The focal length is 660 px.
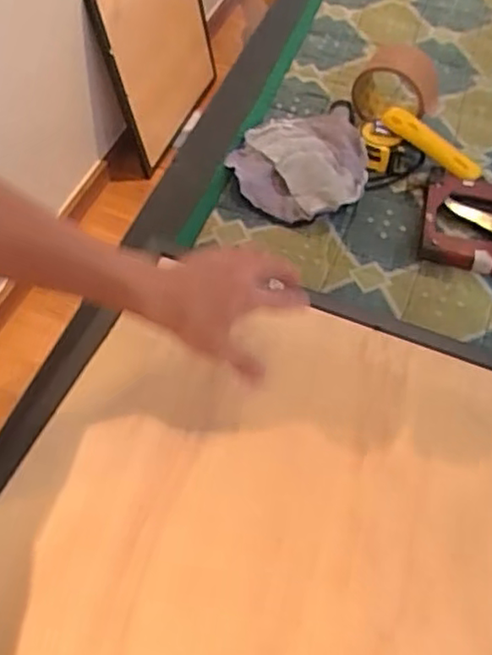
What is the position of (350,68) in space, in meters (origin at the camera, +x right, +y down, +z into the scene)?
(0.137, -0.341, 0.860)

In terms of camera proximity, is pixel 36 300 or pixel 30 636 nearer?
pixel 30 636

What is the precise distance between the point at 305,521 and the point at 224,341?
0.15 meters

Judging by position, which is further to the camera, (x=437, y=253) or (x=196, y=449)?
(x=437, y=253)

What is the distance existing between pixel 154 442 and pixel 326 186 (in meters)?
0.35

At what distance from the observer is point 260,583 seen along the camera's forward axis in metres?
0.48

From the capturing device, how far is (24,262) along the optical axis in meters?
0.43

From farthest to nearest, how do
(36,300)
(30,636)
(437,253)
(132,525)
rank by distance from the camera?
(36,300) > (437,253) > (132,525) > (30,636)

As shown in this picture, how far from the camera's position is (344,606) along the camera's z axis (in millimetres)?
470

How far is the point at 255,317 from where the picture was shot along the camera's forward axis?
589 mm

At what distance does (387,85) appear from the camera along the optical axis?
86.9 centimetres

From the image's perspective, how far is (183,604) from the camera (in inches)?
18.50

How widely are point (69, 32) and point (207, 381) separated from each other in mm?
1243

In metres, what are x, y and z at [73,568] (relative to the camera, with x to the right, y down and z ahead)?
(-0.125, 0.175, 0.478)

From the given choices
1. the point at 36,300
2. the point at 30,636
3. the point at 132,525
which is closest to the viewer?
the point at 30,636

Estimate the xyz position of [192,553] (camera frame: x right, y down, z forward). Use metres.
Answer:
(-0.040, 0.168, 0.493)

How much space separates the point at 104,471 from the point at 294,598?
175 millimetres

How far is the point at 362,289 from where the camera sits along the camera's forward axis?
672 mm

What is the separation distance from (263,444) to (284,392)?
4.9 centimetres

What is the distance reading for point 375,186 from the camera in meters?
0.76

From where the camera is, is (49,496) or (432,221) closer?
(49,496)

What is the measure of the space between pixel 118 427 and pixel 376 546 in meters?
0.22

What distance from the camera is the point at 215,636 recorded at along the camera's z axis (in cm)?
45.8
